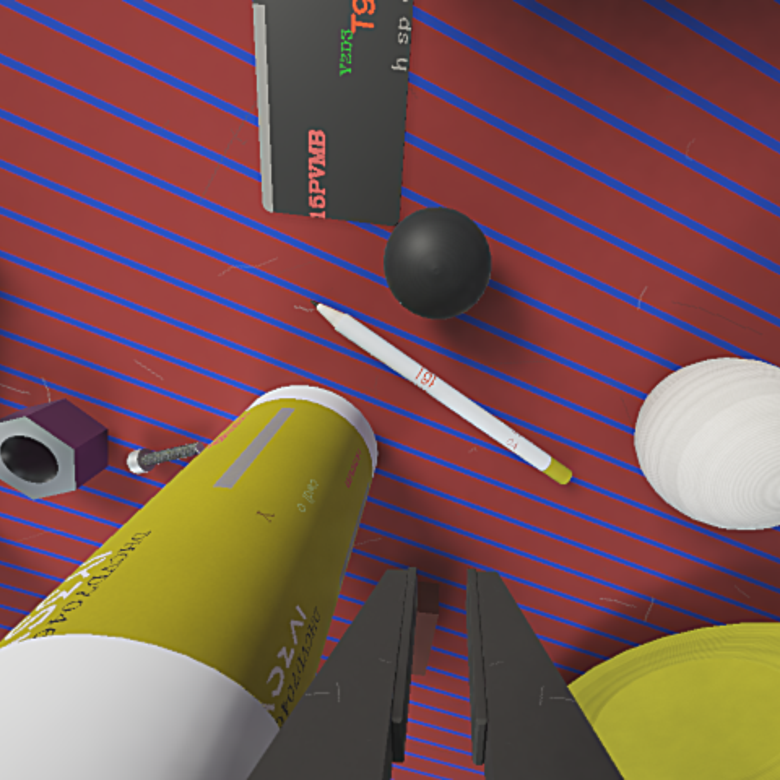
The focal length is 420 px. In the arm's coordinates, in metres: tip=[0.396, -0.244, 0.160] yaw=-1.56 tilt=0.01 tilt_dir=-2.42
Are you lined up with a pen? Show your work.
Pen: pixel (444, 392)
Where the gripper would land: (444, 404)
Offset right in the picture ~ 0.000 m
Offset up in the picture ~ 0.010 m
Picture right, in the arm's axes = (cos(yaw), sin(yaw)) = (cos(-1.56), sin(-1.56)) = (0.011, -1.000)
Picture up, in the arm's axes = (-sin(yaw), cos(yaw)) = (1.000, 0.011)
Move = offset right * picture right + offset up * picture up = 0.000 * (0.011, -1.000) + 0.010 * (1.000, 0.011) = (0.010, 0.000) m
New position = tip + move = (0.396, -0.244) + (0.010, 0.000) = (0.406, -0.244) m
Length of the move = sqrt(0.010**2 + 0.000**2) = 0.010 m
Lined up (within 0.02 m)? 0.010 < 0.02, so yes
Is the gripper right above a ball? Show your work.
Ball: pixel (437, 262)
Where the gripper would land: (444, 404)
Offset right in the picture ~ -0.003 m
Offset up in the picture ~ 0.068 m
Picture right, in the arm's axes = (cos(yaw), sin(yaw)) = (cos(-1.56), sin(-1.56)) = (0.011, -1.000)
Picture up, in the arm's axes = (-sin(yaw), cos(yaw)) = (1.000, 0.011)
Move = offset right * picture right + offset up * picture up = -0.003 * (0.011, -1.000) + 0.068 * (1.000, 0.011) = (0.068, 0.004) m
New position = tip + move = (0.396, -0.244) + (0.068, 0.004) = (0.464, -0.240) m
Length of the move = sqrt(0.068**2 + 0.004**2) = 0.068 m
Lined up (within 0.02 m)? 0.068 >= 0.02, so no
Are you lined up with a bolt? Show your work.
Bolt: pixel (150, 457)
Where the gripper would land: (444, 404)
Offset right in the picture ~ -0.140 m
Offset up in the picture ~ -0.025 m
Picture right, in the arm's axes = (cos(yaw), sin(yaw)) = (cos(-1.56), sin(-1.56)) = (0.011, -1.000)
Picture up, in the arm's axes = (-sin(yaw), cos(yaw)) = (1.000, 0.011)
Move = offset right * picture right + offset up * picture up = -0.140 * (0.011, -1.000) + (-0.025) * (1.000, 0.011) = (-0.027, 0.140) m
New position = tip + move = (0.396, -0.244) + (-0.027, 0.140) = (0.369, -0.104) m
Length of the move = sqrt((-0.027)**2 + 0.140**2) = 0.143 m
Lined up (within 0.02 m)? 0.143 >= 0.02, so no
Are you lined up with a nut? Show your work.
Nut: pixel (34, 460)
Where the gripper would land: (444, 404)
Offset right in the picture ~ -0.194 m
Offset up in the picture ~ -0.028 m
Picture right, in the arm's axes = (cos(yaw), sin(yaw)) = (cos(-1.56), sin(-1.56)) = (0.011, -1.000)
Picture up, in the arm's axes = (-sin(yaw), cos(yaw)) = (1.000, 0.011)
Move = offset right * picture right + offset up * picture up = -0.194 * (0.011, -1.000) + (-0.028) * (1.000, 0.011) = (-0.030, 0.194) m
New position = tip + move = (0.396, -0.244) + (-0.030, 0.194) = (0.366, -0.050) m
Length of the move = sqrt((-0.030)**2 + 0.194**2) = 0.196 m
Lined up (within 0.02 m)? 0.196 >= 0.02, so no
